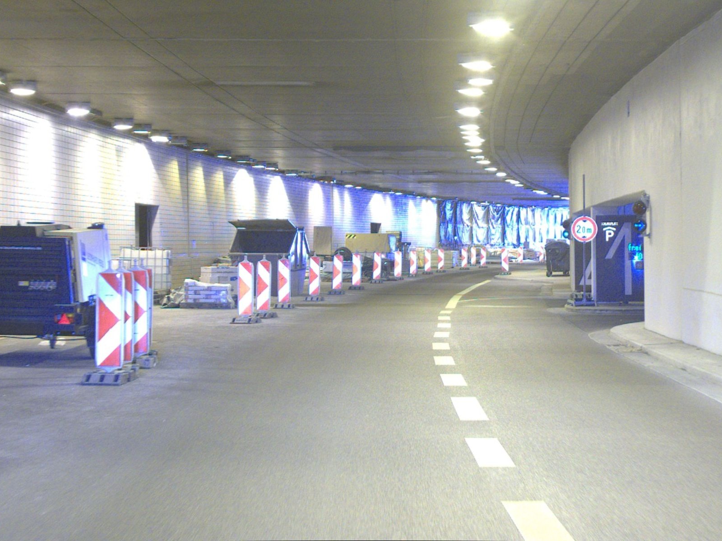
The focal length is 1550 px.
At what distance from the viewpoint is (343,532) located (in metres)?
8.18

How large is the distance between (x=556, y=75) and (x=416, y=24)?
22.7 ft

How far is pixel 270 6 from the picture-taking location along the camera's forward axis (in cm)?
1892

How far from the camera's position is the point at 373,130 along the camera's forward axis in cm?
4024

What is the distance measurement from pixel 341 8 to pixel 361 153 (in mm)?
33368

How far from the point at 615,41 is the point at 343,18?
4.37m

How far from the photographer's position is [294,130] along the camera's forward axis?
40255 millimetres

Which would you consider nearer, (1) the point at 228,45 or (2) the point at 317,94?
(1) the point at 228,45

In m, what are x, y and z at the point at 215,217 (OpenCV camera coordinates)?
(-4.67, -1.69, 49.51)

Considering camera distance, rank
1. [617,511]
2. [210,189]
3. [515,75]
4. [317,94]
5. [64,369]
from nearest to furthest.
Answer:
[617,511]
[64,369]
[515,75]
[317,94]
[210,189]

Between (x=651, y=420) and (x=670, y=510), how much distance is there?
15.1ft

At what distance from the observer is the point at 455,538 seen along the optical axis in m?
8.05

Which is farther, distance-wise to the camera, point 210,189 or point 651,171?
point 210,189

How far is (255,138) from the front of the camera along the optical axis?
44.0 m

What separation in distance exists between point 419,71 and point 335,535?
62.4 feet

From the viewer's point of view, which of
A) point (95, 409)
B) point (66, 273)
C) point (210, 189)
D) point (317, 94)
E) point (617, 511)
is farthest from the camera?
point (210, 189)

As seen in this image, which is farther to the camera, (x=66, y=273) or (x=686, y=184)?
(x=686, y=184)

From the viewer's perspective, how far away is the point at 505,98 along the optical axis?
102 feet

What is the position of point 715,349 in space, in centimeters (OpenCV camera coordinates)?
(474, 105, 2070)

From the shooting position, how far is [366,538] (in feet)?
26.4

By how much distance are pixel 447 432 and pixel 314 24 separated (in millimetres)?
9224

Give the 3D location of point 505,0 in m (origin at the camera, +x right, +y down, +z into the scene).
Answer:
(1.71, -3.19, 18.35)

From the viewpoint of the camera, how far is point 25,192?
3003cm
